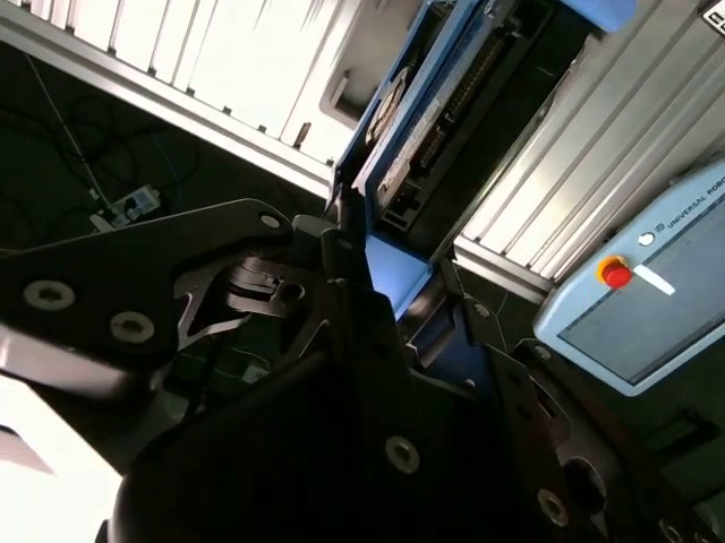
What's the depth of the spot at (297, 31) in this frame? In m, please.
around 0.427 metres
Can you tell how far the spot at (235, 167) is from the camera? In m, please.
around 1.335 metres
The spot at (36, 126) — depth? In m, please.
around 1.263 metres
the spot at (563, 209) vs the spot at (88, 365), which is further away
the spot at (563, 209)
